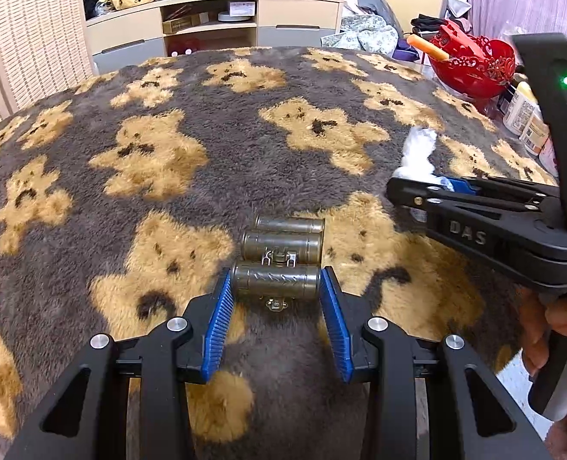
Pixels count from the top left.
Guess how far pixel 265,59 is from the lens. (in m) The camera sees pixel 265,59 at a depth of 0.348 m.
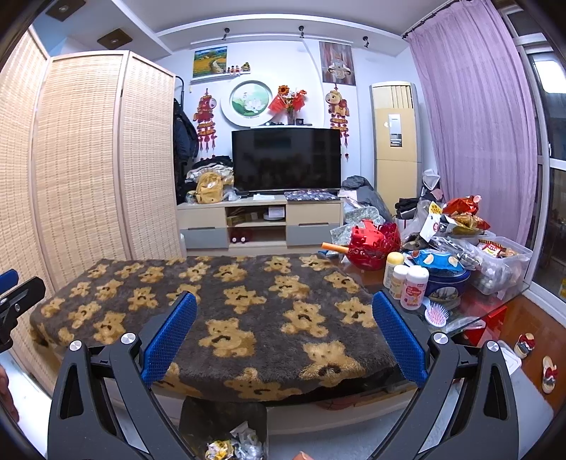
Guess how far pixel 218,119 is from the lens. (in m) The camera sees pixel 218,119 at a depth of 2.029 m.
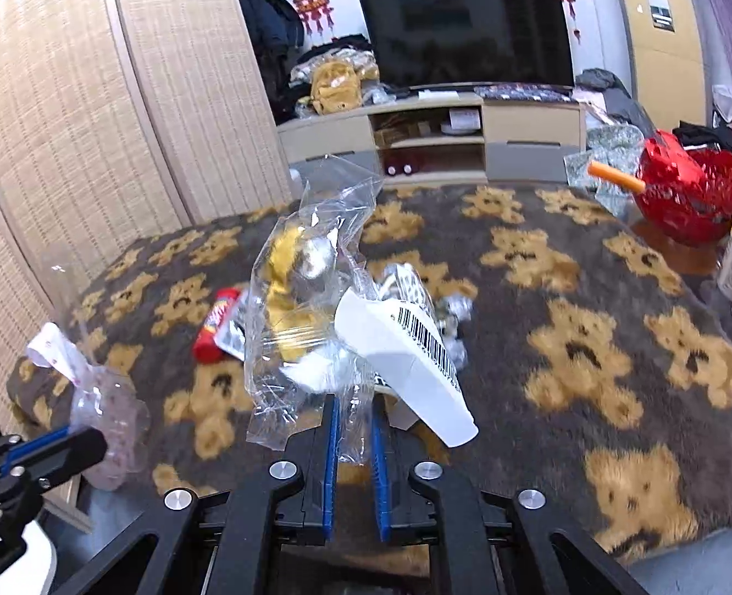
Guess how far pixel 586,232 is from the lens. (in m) The camera sees pixel 586,232 at a depth of 0.363 m.
